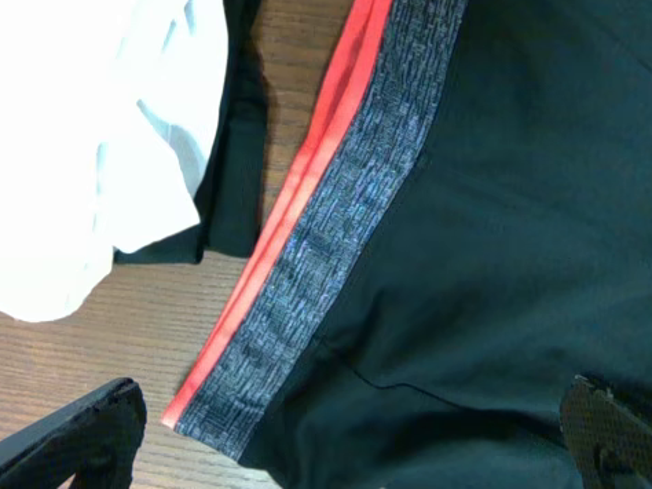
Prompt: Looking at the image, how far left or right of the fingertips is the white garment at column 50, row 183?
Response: Left by 0.115 m.

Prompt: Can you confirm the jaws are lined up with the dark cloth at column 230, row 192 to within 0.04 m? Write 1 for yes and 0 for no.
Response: 0

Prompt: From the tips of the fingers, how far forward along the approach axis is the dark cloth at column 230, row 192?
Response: 0.131 m.

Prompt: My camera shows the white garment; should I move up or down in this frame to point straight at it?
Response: Up.

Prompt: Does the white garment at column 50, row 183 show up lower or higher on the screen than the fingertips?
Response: Higher.

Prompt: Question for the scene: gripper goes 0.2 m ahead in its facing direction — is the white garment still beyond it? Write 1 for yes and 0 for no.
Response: 0

